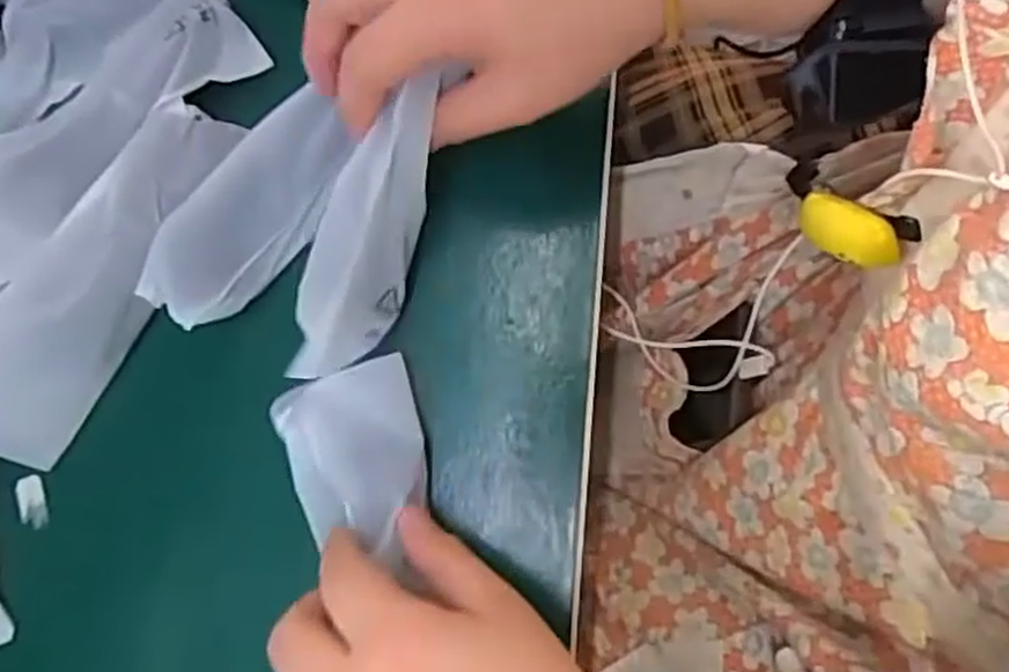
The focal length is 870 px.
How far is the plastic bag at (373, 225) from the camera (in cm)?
32.0
